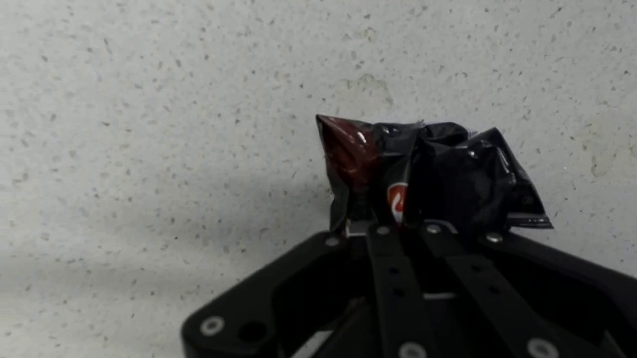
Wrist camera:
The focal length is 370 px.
From this vantage point, how far off is the black packet at [463, 184]?
a: 651 millimetres
b: 159 millimetres
c: 1318 millimetres
d: 322 millimetres
b
Which sits closer to the camera, point [113, 333] or point [45, 67], in this frame?
a: point [45, 67]
b: point [113, 333]
a
Find the real distance, not the image one, between point [45, 67] and point [167, 164].
a: 30 millimetres
b: 63 millimetres
c: 130 millimetres
d: 270 millimetres
b
